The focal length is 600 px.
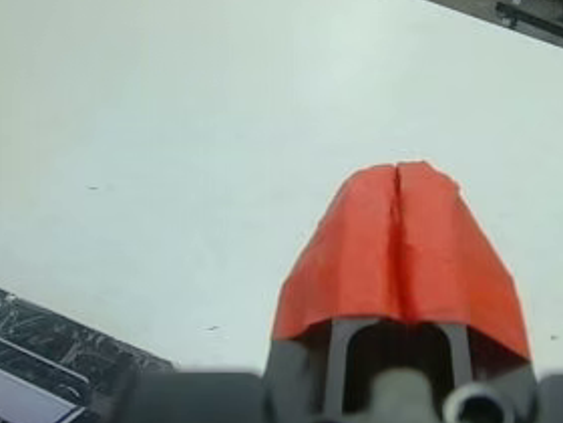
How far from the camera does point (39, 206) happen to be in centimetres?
30.4

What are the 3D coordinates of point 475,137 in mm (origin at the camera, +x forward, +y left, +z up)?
(405, -135, 52)

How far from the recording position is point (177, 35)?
477 millimetres

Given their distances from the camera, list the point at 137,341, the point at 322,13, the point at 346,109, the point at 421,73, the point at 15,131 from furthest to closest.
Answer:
the point at 322,13 → the point at 421,73 → the point at 346,109 → the point at 15,131 → the point at 137,341

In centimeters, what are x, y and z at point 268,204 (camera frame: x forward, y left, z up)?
(32.2, 0.6, 0.4)

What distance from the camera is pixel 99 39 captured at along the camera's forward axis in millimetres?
452

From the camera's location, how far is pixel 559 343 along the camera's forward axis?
0.257 meters

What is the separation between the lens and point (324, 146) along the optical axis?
375 millimetres

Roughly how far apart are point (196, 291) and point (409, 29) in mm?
383

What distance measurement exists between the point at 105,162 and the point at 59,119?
0.050 m

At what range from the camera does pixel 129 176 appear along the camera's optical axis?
329mm

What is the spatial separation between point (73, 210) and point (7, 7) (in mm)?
247

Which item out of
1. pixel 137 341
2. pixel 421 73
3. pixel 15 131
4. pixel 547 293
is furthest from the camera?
pixel 421 73

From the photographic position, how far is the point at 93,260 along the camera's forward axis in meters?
0.278

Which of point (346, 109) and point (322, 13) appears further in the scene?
point (322, 13)

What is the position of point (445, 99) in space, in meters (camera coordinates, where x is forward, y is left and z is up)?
(0.449, -0.125, 0.086)

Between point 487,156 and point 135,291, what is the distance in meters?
0.243

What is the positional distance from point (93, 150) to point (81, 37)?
14.3 cm

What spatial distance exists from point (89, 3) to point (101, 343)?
362mm

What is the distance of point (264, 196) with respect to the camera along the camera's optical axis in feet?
1.071

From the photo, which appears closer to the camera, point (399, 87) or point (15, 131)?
point (15, 131)

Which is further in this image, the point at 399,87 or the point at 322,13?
the point at 322,13

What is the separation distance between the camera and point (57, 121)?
0.364 m
